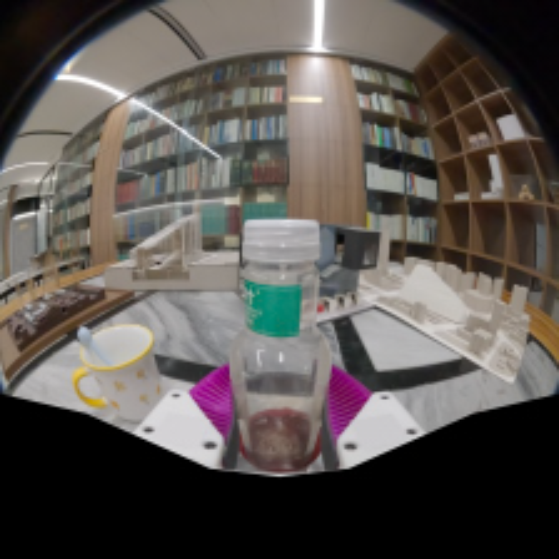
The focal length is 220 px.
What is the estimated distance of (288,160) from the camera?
6.217 ft

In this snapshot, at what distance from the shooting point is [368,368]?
301mm

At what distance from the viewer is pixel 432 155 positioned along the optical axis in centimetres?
167.6

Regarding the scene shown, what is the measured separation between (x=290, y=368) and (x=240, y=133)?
93.45 inches

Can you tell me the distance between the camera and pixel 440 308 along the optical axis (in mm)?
456

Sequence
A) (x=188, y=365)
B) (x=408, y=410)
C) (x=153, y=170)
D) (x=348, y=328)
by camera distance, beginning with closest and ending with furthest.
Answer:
1. (x=408, y=410)
2. (x=188, y=365)
3. (x=348, y=328)
4. (x=153, y=170)

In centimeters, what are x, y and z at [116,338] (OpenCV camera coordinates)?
(-20.6, 7.5, 20.8)

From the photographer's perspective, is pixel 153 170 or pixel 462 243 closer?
pixel 462 243

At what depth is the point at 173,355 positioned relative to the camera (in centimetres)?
32.5

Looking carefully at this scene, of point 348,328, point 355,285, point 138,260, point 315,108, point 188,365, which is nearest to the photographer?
point 188,365

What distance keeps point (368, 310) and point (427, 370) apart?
271mm

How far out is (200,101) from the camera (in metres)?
1.77

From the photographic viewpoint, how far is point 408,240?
6.450 ft

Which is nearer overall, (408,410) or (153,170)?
(408,410)

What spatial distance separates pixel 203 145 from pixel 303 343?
2.45m

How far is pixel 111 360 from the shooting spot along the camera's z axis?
0.19 metres

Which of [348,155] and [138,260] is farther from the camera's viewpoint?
[348,155]

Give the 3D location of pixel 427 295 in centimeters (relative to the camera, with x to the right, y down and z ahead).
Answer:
(41.5, 4.7, 50.8)

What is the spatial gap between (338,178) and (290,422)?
2135 mm

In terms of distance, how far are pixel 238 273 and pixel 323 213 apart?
151.8 cm

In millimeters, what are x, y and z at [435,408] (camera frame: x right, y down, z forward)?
(202, 168, 186)

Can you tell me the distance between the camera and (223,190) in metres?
2.02

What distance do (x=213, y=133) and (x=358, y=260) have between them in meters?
2.25
